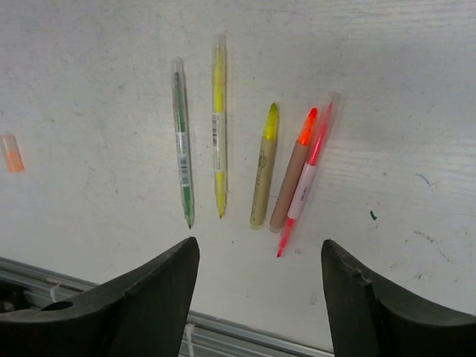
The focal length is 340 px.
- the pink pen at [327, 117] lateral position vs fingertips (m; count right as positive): 0.043
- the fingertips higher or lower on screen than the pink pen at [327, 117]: lower
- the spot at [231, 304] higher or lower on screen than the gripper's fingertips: lower
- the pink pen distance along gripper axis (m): 0.115
